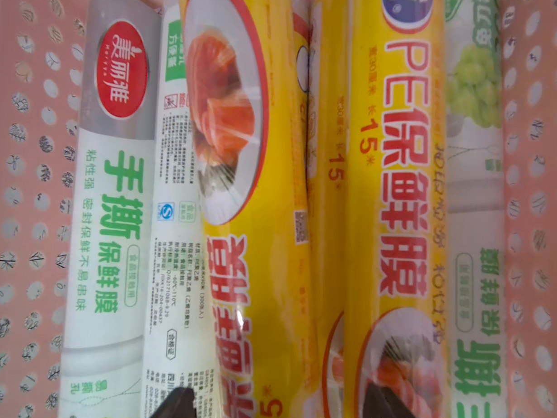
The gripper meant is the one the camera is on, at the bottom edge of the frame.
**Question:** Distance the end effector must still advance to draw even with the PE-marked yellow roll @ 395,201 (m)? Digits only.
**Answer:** 0.045

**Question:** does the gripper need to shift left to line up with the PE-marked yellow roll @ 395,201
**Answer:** no

